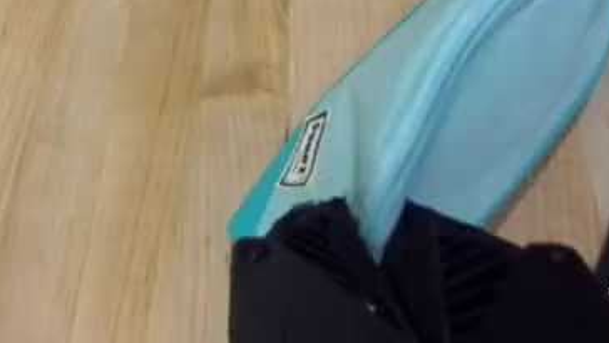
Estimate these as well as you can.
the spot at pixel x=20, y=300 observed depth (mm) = 266
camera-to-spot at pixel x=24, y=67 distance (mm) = 325
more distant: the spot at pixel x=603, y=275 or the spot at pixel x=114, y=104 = spot at pixel x=114, y=104
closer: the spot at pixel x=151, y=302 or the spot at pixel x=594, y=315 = spot at pixel x=594, y=315
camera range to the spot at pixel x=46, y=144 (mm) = 303
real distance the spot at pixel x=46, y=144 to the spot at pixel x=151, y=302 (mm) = 105
